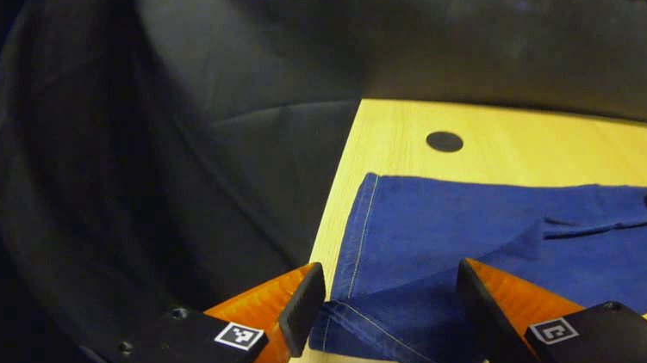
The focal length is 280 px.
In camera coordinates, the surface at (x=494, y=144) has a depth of 33.8 centimeters.
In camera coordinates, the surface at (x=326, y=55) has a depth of 38.9 centimeters.
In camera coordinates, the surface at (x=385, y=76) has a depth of 39.8 centimeters.
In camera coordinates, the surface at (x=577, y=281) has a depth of 15.6 centimeters.
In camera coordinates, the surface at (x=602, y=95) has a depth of 28.1 centimeters.
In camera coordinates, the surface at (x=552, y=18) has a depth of 22.2 centimeters.
